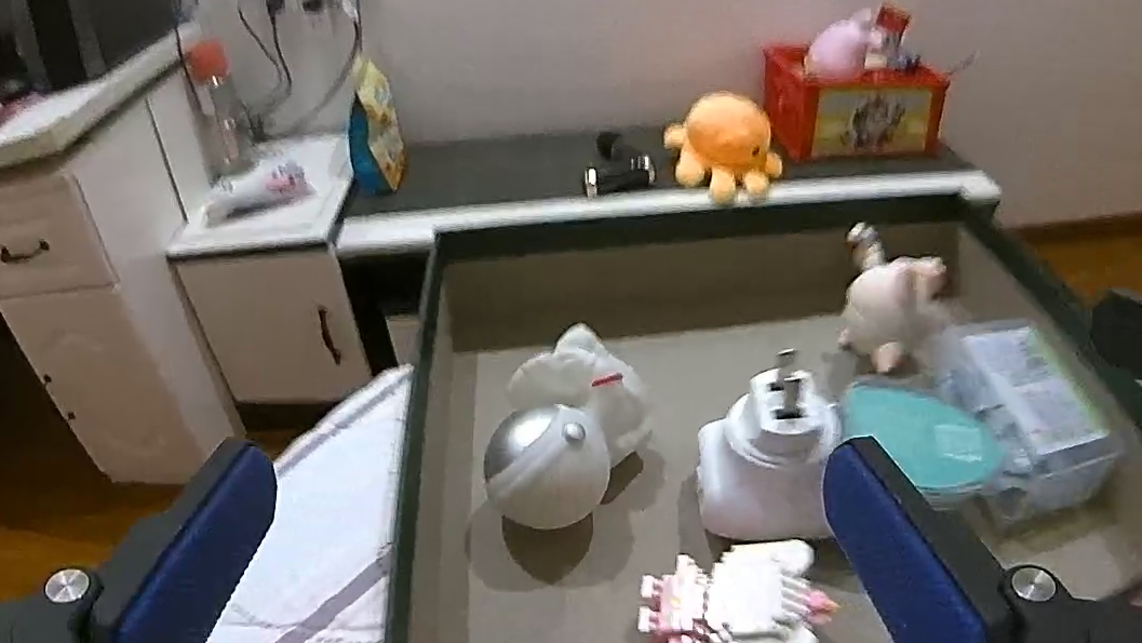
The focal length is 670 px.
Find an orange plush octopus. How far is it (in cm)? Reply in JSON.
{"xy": [723, 141], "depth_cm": 101.6}
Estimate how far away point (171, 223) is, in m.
0.994
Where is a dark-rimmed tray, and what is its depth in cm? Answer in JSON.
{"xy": [410, 513], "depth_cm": 18.4}
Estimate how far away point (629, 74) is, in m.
1.246
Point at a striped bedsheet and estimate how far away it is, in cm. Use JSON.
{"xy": [301, 632], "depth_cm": 19.1}
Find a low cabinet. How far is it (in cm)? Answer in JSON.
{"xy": [518, 168], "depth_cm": 116.6}
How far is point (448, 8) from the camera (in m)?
1.158
